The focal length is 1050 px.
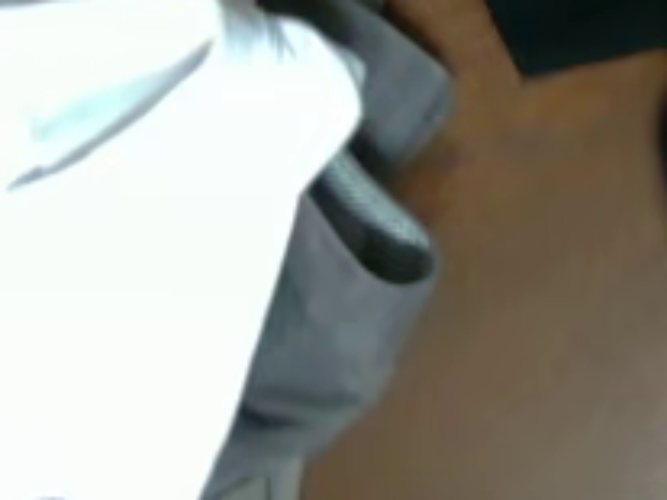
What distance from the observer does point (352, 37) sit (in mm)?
364

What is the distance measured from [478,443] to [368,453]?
0.042 m

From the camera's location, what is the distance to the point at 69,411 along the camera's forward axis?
326mm

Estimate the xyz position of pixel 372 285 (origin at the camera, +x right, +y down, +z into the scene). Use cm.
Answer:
(1.3, 1.0, 31.6)

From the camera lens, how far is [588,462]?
0.380 m

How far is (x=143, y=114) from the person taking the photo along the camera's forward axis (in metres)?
0.302

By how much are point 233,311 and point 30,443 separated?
65 mm

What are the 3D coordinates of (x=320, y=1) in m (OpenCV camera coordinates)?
(-0.003, -0.084, 0.363)

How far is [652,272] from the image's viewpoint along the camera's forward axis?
0.371 meters

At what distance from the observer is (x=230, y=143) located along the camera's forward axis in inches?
12.26

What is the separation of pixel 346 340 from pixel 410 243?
36 mm

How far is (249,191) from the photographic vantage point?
0.317 m

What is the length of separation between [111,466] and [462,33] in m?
0.189

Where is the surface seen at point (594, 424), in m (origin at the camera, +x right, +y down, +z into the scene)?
(0.096, 0.064, 0.379)

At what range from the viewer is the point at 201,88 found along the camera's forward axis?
305 millimetres

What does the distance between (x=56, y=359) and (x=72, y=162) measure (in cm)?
5.6

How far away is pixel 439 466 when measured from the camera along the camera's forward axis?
39.8 cm
